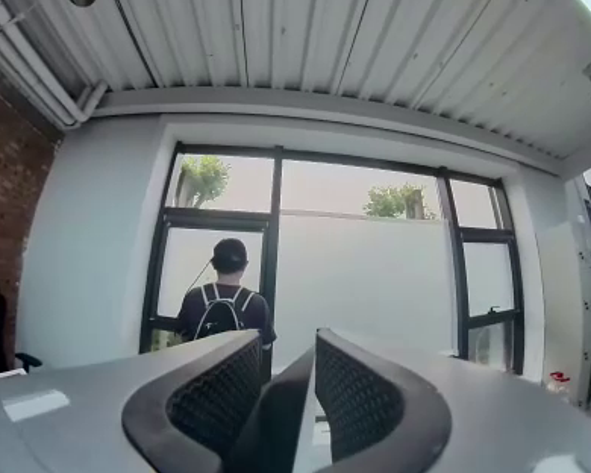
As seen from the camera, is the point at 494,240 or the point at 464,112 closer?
the point at 464,112

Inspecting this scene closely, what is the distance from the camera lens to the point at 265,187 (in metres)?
1.93

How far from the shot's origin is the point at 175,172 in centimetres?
180.3

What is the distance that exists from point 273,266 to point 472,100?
7.413ft

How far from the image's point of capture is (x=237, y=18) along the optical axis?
105.7 centimetres

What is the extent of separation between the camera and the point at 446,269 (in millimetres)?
1935

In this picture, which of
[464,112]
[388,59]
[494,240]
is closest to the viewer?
[388,59]

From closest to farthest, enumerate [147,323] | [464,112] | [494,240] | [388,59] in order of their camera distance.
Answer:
[388,59], [147,323], [464,112], [494,240]

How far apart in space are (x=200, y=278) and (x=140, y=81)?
5.745ft

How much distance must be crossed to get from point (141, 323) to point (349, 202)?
196.6 centimetres

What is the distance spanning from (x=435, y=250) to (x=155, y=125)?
2.74 meters

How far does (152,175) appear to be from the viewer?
4.957 ft

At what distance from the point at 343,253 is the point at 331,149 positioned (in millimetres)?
941

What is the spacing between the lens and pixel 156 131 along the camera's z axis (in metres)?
1.58

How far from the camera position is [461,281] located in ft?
6.04

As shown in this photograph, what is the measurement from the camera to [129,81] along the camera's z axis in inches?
56.71

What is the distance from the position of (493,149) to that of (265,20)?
243.5 cm

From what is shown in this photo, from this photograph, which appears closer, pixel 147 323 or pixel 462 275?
pixel 147 323

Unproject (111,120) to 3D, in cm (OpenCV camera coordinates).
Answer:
(-169.6, -105.2, 159.3)

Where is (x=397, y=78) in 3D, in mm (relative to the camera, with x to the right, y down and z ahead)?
(814, -1221, 1476)

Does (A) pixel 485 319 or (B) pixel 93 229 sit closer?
(B) pixel 93 229

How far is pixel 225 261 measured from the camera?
1156mm

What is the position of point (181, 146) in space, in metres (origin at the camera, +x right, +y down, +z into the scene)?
(-1.055, -0.826, 1.871)
